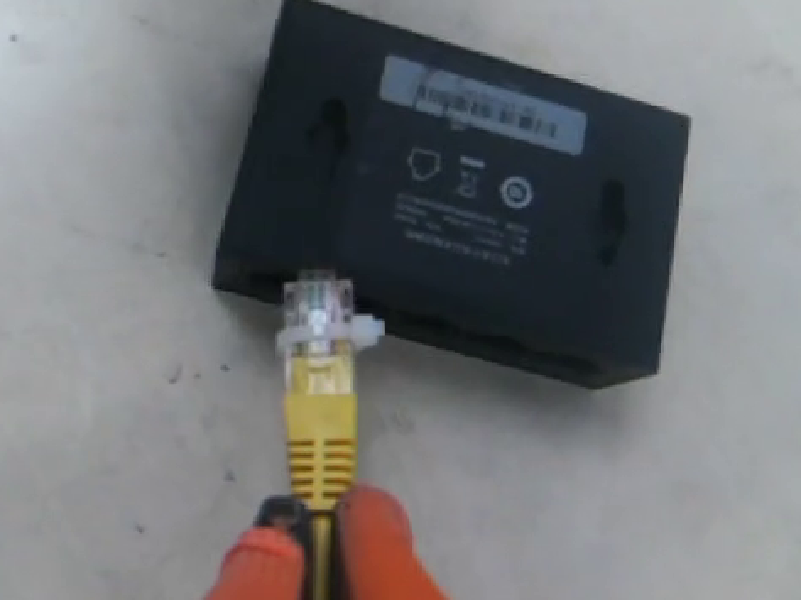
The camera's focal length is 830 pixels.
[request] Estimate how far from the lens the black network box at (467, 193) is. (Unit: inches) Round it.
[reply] About 6 inches from the camera.
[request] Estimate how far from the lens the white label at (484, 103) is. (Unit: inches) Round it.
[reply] About 6 inches from the camera.
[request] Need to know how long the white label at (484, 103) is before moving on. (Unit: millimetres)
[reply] It's 39 millimetres long.
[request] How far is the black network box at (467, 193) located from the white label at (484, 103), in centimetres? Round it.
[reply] ~2 centimetres
